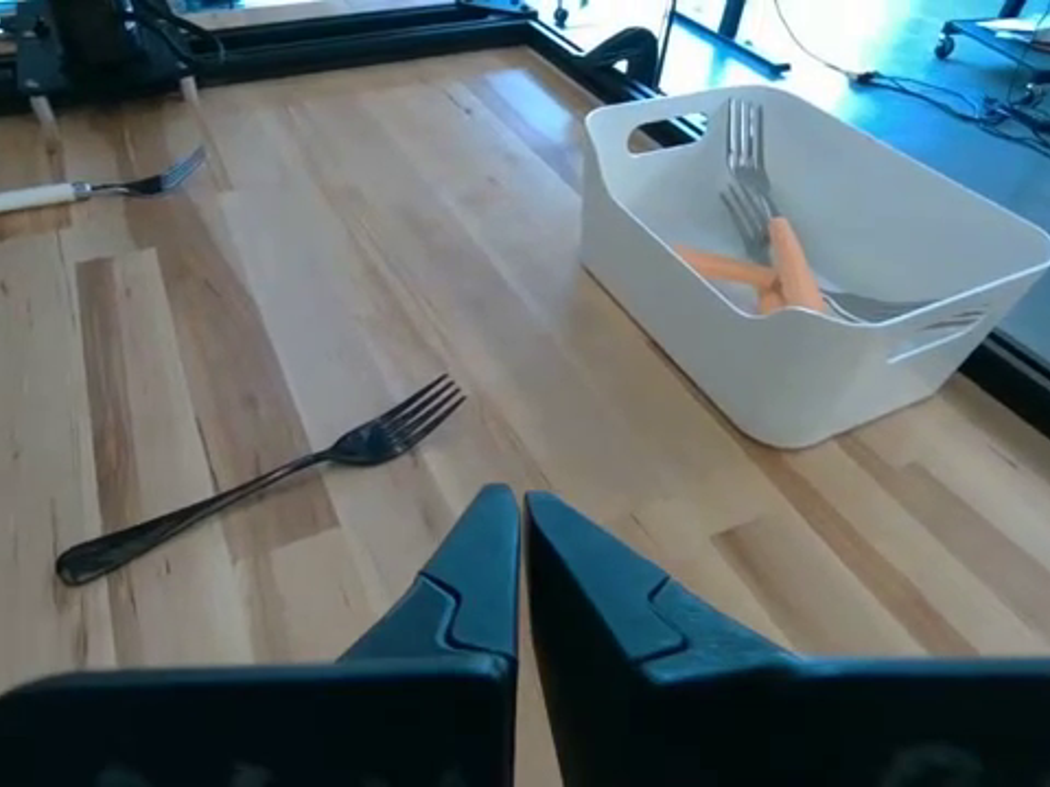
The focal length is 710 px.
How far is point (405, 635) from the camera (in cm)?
6.2
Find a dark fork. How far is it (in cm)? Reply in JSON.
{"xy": [390, 436], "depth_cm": 31.8}
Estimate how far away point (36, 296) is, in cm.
38.2
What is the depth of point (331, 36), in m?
0.639
